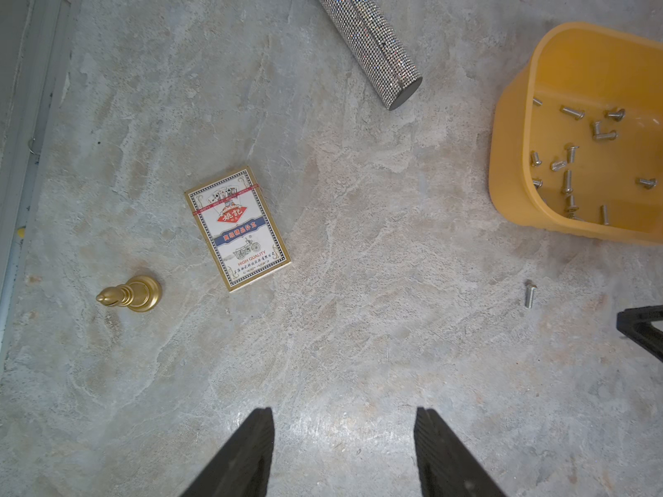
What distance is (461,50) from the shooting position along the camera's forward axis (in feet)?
0.929

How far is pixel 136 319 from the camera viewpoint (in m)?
0.246

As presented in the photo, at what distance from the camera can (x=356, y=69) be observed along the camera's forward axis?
0.273m

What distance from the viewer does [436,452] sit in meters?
0.069

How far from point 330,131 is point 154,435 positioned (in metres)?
0.293

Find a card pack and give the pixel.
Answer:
(237,227)

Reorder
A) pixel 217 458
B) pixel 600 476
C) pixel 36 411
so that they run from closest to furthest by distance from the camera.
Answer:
pixel 217 458
pixel 36 411
pixel 600 476

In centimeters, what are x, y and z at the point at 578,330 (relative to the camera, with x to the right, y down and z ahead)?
(26.3, 8.1, 27.5)

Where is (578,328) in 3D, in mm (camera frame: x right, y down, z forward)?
(262, 80, 275)

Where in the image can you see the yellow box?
[515, 129]

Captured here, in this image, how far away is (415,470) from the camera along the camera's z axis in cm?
25.5

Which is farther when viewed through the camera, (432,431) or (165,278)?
(165,278)

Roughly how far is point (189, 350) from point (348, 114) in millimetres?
247

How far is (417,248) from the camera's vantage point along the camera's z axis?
26.8cm

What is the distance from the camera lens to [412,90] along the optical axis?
0.258 metres

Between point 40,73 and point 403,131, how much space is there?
1.070 feet

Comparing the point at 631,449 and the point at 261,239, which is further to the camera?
the point at 631,449

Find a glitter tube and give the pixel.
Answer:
(372, 47)

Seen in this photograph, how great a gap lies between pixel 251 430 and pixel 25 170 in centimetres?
31.5

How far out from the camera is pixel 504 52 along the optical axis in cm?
28.7

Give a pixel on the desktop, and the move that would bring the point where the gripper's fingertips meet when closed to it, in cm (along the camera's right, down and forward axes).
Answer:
(390, 344), offset (5.1, 3.3, 16.7)
